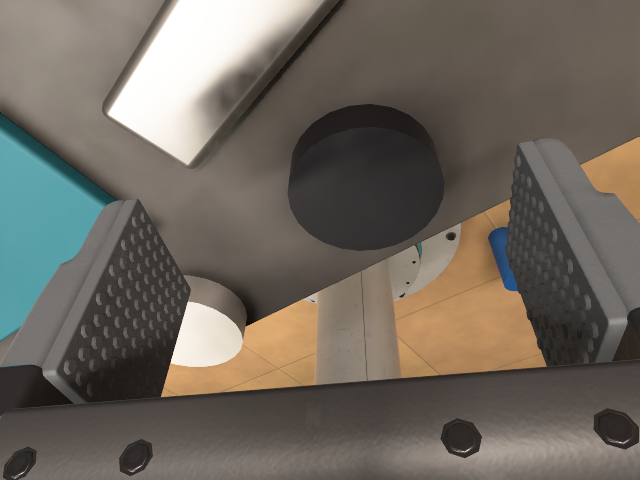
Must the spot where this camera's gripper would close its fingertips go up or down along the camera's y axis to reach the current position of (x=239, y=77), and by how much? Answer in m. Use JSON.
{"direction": "up", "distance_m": 0.043}

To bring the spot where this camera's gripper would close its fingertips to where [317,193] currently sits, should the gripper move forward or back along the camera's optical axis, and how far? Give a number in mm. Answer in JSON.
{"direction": "forward", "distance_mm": 28}

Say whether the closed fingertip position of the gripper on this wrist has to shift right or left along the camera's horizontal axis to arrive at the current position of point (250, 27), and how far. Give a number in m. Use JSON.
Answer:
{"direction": "left", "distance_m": 0.021}

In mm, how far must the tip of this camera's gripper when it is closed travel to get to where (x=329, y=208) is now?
33

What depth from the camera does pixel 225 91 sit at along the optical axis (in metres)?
0.14

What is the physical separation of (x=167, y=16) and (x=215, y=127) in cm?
3.4

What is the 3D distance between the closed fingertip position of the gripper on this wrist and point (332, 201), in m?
0.03

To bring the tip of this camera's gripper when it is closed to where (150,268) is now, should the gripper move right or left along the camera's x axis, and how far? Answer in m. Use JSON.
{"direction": "left", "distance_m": 0.048}

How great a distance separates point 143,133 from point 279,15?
0.06 meters

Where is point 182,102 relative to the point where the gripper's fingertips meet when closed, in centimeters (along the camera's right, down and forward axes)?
(-4.4, -3.8, 1.3)

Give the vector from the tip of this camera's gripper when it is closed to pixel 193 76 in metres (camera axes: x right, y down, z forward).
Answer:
(-0.039, -0.044, 0.007)

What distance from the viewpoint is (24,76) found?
14.8 centimetres

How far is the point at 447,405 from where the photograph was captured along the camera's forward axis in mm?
62

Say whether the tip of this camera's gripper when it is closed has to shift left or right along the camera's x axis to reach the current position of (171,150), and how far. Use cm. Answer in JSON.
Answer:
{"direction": "left", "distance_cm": 5.1}

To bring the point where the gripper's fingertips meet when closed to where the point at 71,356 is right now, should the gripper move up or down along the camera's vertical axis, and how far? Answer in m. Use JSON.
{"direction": "down", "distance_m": 0.026}

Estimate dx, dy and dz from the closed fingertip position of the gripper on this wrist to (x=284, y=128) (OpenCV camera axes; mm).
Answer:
(-14, -33, 27)

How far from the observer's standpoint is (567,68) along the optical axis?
0.14 meters

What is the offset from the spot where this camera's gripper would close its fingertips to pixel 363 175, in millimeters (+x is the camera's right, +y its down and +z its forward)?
(11, -17, 23)

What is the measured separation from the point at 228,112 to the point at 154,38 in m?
0.03

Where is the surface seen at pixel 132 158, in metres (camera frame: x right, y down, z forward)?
(-0.066, -0.029, 0.168)
